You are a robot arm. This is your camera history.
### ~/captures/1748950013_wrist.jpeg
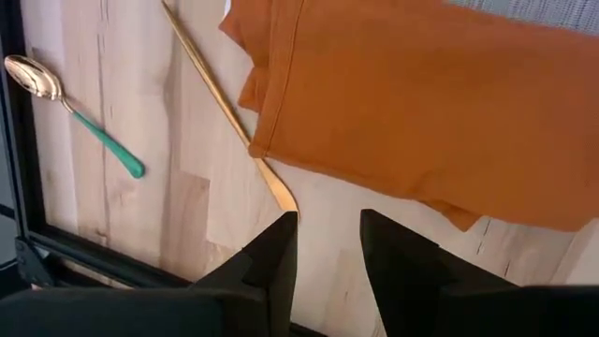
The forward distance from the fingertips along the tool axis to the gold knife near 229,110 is six inches.
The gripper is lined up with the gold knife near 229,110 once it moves three inches to the left and one inch up.
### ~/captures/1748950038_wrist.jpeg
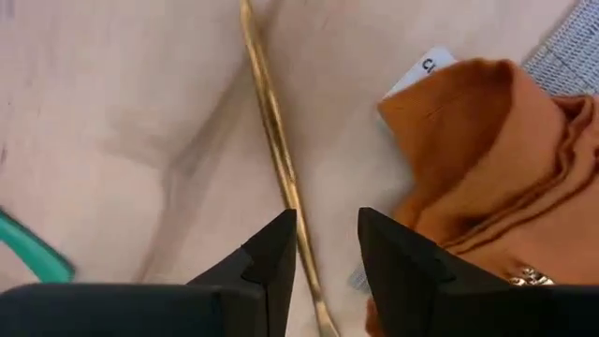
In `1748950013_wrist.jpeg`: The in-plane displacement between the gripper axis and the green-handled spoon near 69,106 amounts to ten inches to the left and zero inches up.
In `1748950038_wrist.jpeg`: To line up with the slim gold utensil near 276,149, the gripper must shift left.
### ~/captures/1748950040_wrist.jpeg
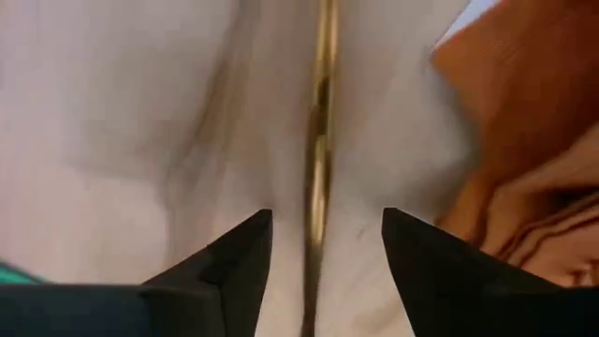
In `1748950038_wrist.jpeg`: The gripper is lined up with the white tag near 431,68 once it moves one inch to the right and two inches up.
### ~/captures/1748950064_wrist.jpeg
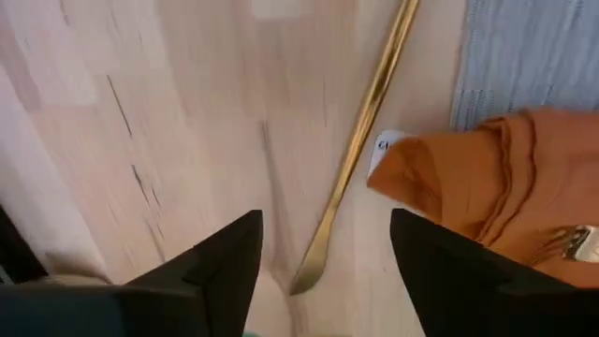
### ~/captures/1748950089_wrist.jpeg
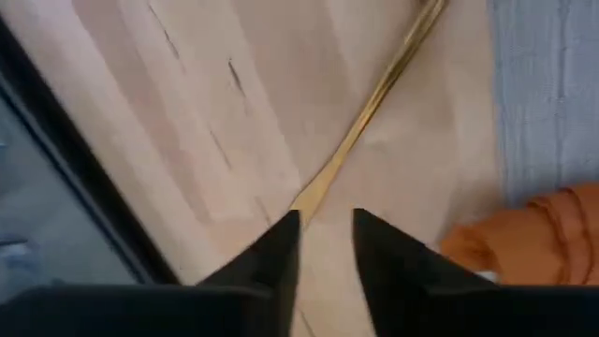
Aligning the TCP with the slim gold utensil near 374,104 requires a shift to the right.
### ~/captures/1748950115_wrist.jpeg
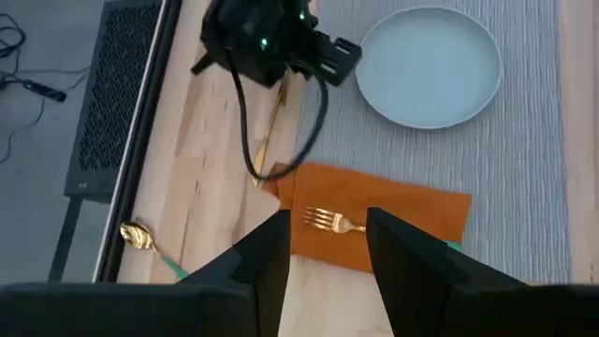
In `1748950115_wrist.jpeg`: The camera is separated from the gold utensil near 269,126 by nineteen inches.
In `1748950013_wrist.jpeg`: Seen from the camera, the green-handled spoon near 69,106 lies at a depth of twelve inches.
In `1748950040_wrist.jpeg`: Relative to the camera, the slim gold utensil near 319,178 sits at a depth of four inches.
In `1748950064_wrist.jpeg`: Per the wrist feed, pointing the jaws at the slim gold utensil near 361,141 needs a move up.
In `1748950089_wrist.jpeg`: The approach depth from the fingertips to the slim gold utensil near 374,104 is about two inches.
